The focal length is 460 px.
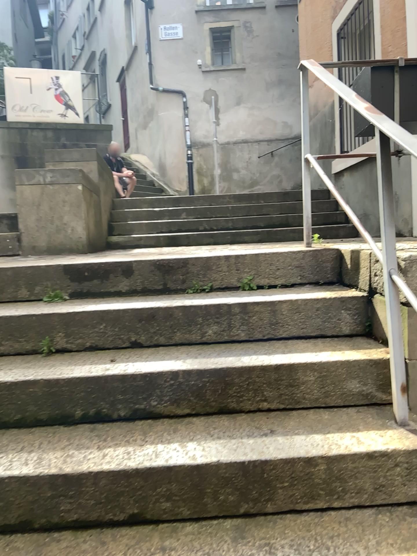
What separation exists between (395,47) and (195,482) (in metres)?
3.97

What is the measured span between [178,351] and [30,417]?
56cm

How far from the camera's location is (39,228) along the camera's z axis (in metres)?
3.64

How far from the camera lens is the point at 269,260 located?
219cm

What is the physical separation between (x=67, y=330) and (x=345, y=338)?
1.11 m

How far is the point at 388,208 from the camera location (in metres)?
1.41

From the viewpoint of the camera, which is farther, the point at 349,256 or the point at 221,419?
the point at 349,256

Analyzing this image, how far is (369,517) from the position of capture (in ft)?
4.12

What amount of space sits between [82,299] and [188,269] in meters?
0.50

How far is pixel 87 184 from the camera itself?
3752 mm

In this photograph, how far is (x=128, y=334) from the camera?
1874 millimetres

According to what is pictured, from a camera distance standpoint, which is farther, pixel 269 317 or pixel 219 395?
pixel 269 317

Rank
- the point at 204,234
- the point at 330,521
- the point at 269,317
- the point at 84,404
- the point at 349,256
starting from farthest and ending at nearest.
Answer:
the point at 204,234, the point at 349,256, the point at 269,317, the point at 84,404, the point at 330,521

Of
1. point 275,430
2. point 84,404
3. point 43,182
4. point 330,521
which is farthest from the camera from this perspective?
point 43,182

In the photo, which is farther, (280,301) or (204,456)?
(280,301)

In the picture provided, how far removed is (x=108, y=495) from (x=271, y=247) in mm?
1364

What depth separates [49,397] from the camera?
1572mm

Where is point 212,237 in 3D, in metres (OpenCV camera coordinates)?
(0.05, -0.37, 4.82)

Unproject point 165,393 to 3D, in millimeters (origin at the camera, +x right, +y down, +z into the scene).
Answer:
(-144, 412, 1574)

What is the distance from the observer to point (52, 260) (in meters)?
2.17

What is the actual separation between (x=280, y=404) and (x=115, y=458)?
584 millimetres

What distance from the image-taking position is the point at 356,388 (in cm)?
160

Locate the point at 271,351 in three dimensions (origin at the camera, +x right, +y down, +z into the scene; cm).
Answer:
(24, 30, 172)
